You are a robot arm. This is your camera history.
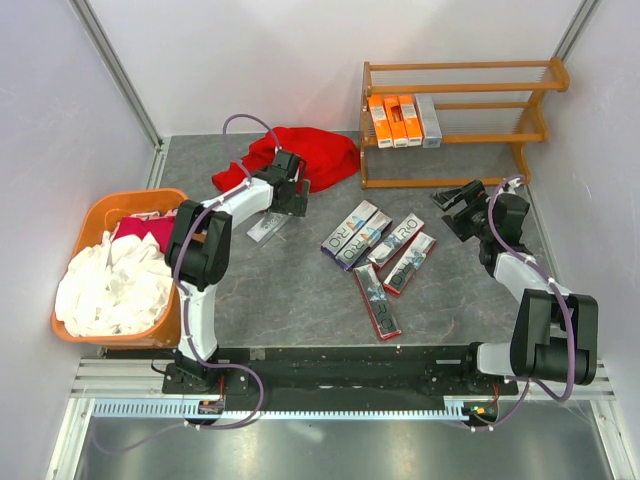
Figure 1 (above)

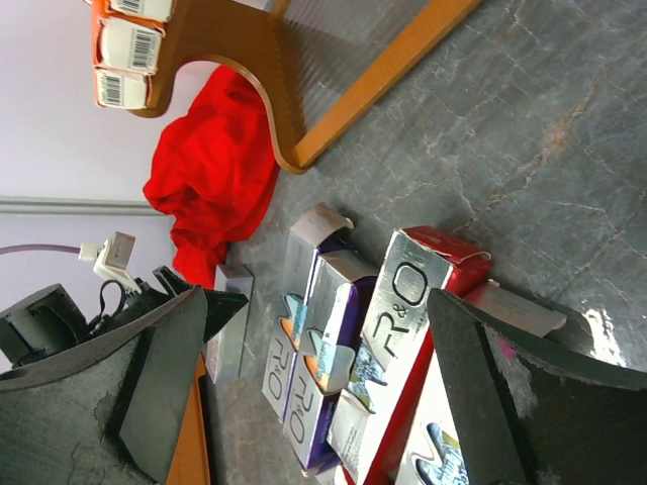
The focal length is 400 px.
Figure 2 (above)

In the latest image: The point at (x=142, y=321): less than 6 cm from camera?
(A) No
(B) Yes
(A)
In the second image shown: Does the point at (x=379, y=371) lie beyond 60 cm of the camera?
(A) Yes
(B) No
(B)
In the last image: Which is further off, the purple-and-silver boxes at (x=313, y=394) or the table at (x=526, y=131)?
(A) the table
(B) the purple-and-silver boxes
(B)
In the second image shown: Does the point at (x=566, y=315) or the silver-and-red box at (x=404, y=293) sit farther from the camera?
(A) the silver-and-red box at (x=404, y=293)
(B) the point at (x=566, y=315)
(A)
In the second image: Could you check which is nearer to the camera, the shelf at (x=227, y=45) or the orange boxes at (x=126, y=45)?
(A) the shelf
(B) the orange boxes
(B)
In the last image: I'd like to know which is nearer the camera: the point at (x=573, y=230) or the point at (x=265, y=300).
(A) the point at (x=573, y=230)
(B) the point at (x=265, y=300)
(A)
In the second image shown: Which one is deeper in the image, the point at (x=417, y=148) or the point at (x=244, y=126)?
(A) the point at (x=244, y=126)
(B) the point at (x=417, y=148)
(A)
